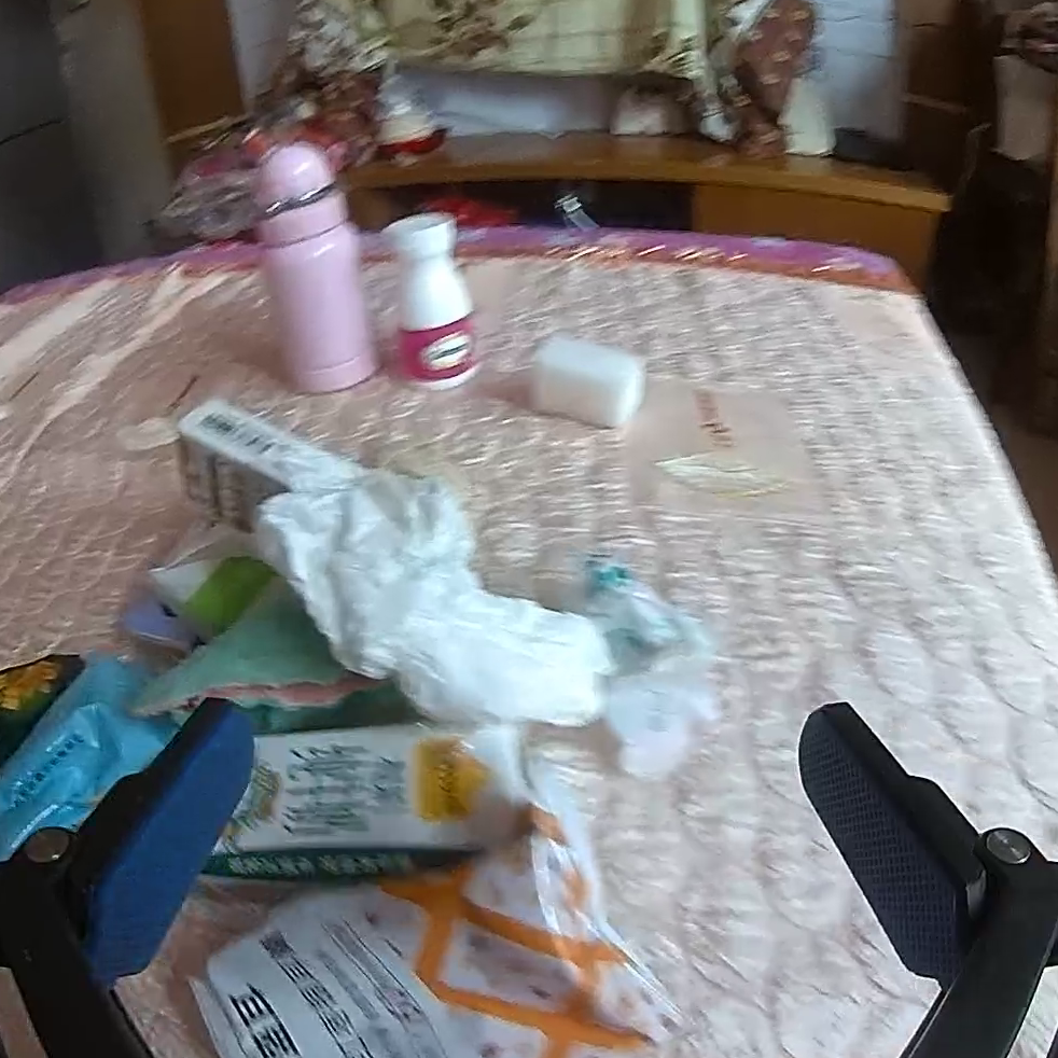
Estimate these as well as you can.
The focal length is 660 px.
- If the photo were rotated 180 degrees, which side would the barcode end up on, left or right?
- Right.
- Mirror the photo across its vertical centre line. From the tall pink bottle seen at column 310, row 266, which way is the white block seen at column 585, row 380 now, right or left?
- Left.
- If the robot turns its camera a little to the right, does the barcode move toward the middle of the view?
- No.
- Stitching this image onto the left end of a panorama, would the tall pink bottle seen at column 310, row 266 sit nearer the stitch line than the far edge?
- No.
